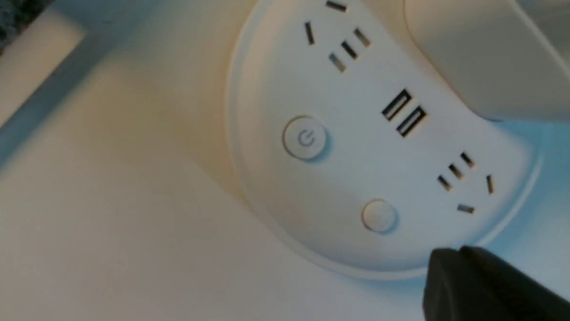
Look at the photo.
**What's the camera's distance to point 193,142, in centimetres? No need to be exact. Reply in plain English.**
From the viewpoint of this photo, point 193,142 is 18 cm away.

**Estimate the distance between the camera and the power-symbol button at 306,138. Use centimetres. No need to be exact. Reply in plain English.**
The estimated depth of the power-symbol button at 306,138 from the camera is 15 cm.

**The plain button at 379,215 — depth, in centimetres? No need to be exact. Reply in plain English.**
The plain button at 379,215 appears at a camera distance of 16 cm.

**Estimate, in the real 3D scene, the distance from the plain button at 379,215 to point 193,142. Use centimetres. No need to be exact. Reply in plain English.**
A straight line from the plain button at 379,215 to point 193,142 would be 8 cm long.

